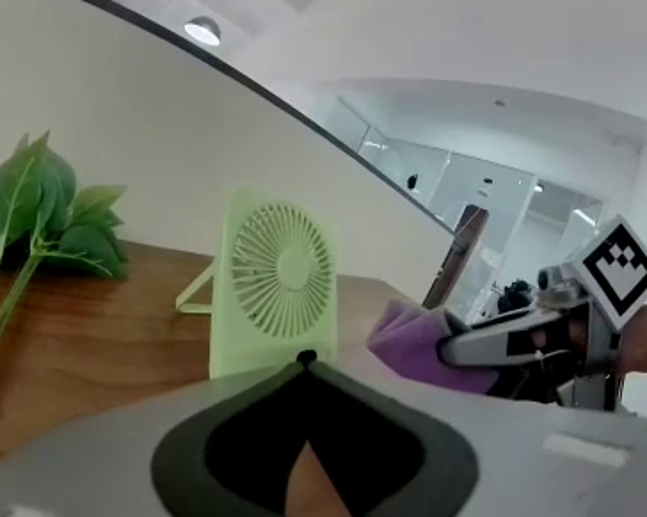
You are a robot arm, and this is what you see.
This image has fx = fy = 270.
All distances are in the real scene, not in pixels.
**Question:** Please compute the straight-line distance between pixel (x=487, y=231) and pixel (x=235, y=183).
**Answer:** 375.3 cm

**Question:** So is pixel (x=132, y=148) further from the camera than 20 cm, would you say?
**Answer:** Yes

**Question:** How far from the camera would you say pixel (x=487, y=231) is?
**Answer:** 330.1 cm

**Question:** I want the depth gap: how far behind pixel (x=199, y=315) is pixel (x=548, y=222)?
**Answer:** 295.7 cm

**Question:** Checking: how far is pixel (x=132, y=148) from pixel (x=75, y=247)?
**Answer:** 14.9 cm

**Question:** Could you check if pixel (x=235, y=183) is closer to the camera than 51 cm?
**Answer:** Yes

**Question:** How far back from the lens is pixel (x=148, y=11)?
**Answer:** 315.2 cm

